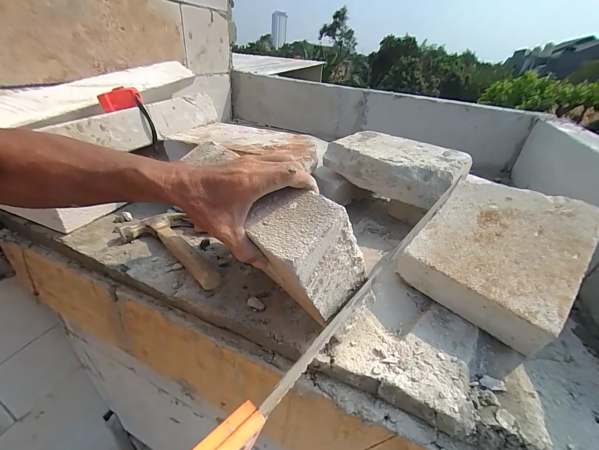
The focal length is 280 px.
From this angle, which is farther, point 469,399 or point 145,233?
point 145,233

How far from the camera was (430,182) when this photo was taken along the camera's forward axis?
0.542 m

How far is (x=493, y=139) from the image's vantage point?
0.986 meters

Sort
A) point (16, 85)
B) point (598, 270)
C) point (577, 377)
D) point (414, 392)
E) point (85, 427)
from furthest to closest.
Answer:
point (85, 427) > point (16, 85) > point (598, 270) > point (577, 377) > point (414, 392)

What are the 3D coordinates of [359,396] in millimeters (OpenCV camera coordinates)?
(76, 217, 349)

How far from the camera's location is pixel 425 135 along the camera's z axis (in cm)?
107.0

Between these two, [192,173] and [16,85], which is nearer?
[192,173]

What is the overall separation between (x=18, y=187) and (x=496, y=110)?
122.6 centimetres

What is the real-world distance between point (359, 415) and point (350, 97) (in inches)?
40.48

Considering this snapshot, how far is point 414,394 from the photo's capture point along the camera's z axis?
0.313 m

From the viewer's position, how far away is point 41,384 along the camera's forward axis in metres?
0.803

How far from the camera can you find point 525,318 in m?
0.334

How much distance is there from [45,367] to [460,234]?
1126 mm

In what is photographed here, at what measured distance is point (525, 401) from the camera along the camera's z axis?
31.5cm

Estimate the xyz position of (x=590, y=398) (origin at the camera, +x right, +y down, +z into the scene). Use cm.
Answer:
(34.1, 20.4, 32.4)

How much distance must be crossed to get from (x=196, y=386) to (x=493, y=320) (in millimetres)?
489

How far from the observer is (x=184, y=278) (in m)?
0.456

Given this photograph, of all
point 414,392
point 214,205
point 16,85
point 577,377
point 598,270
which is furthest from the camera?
point 16,85

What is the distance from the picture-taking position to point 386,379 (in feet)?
1.069

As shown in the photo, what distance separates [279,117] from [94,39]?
2.337 ft

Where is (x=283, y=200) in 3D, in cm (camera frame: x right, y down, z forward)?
(-1.6, -2.4, 27.3)

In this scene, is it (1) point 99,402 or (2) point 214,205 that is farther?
(1) point 99,402

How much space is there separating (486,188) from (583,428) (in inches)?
13.43
